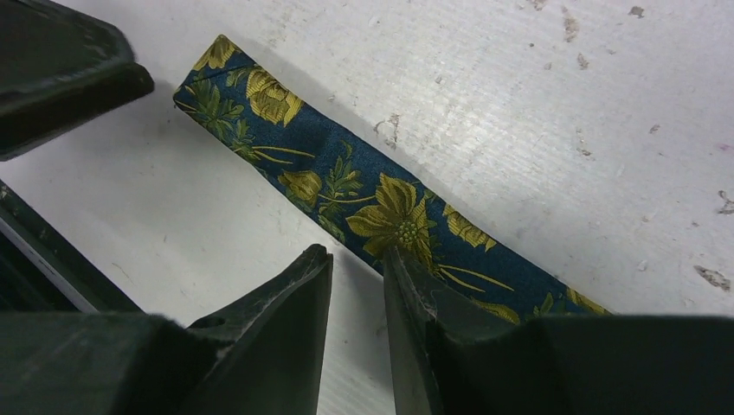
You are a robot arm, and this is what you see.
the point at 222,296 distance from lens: 0.18 m
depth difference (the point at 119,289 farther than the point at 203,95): 0.03 m
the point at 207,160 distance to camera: 0.19 m
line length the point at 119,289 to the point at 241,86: 0.14 m
